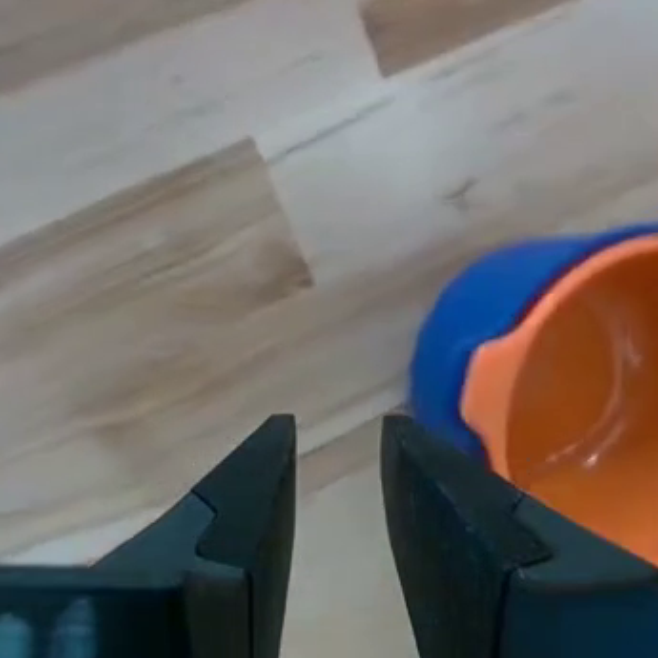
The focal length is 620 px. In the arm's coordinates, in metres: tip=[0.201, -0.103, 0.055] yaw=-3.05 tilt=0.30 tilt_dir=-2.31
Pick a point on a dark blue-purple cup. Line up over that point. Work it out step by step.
Dark blue-purple cup: pixel (451, 342)
Where the gripper would land: (271, 369)
Offset right in the picture ≈ 0.034 m
Offset up in the picture ≈ 0.013 m
Picture right, in the arm's axes = (cos(yaw), sin(yaw)) = (cos(-3.05), sin(-3.05)) = (-0.996, -0.091)
Picture up, in the arm's axes = (-sin(yaw), cos(yaw)) = (0.091, -0.996)
Move = offset right × picture right + offset up × picture up = 0.034 × (-0.996, -0.091) + 0.013 × (0.091, -0.996) = (-0.033, -0.016) m
New position = tip + move = (0.201, -0.103) + (-0.033, -0.016) = (0.168, -0.119) m
Length of the move = √((-0.033)² + (-0.016)²) = 0.037 m
Lined up before the move (within 0.02 m)? 0.037 ≥ 0.02, so no
